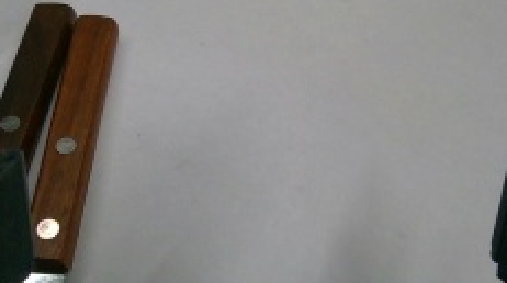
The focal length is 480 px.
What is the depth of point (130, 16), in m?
0.199
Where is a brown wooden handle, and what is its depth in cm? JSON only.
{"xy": [69, 148], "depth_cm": 14.4}
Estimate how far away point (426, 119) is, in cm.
18.0
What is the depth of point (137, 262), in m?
0.135
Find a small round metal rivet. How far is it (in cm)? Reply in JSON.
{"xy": [49, 229], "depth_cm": 12.8}
